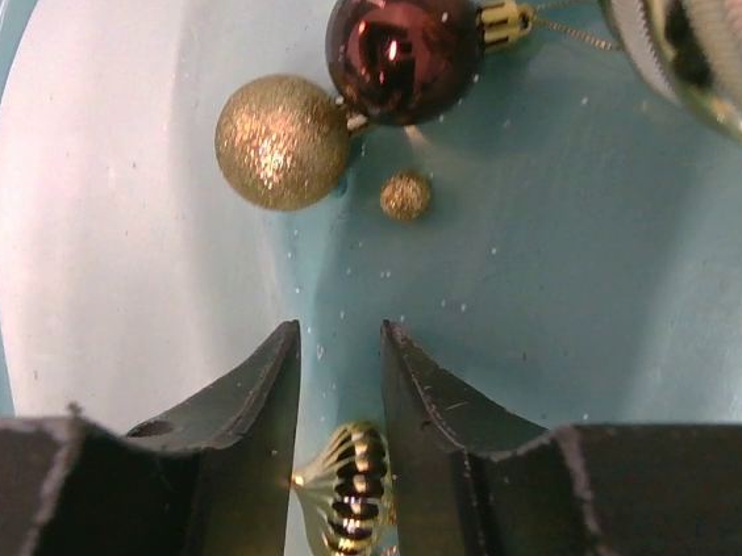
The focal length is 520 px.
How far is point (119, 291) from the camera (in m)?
0.234
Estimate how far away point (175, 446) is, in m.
0.067
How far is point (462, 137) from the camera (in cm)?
13.8
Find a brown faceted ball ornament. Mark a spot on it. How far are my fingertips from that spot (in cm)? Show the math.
Where the fingertips would meet: at (339, 333), depth ≈ 14.9 cm
Brown faceted ball ornament: at (404, 47), depth ≈ 11.4 cm
Ahead = object depth - fingertip depth = 11.4 - 14.9 = -3.5 cm
Right of the fingertips ≈ 1.5 cm
Down from the fingertips ≈ -6.7 cm
Total distance = sqrt(ahead^2 + right^2 + down^2) = sqrt((-3.5)^2 + 1.5^2 + (-6.7)^2) = 7.7 cm
